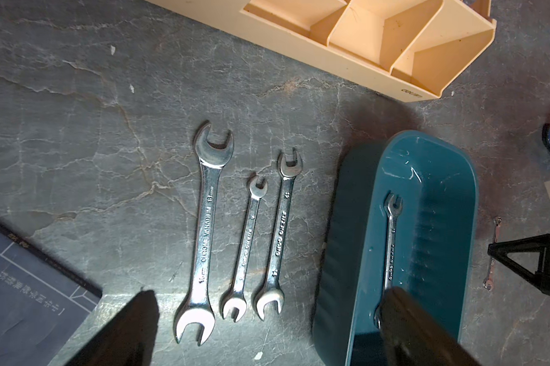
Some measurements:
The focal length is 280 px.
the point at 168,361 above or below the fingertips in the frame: Below.
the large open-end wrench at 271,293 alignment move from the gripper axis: 0.1 inches to the right; 5.9 inches down.
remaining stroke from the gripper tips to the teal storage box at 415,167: 9.6 inches.
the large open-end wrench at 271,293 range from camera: 10.4 inches.
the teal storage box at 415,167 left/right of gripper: Right.
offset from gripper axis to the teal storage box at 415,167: 7.3 inches to the right; 3.9 inches down.
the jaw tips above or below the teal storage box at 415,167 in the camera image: Below.
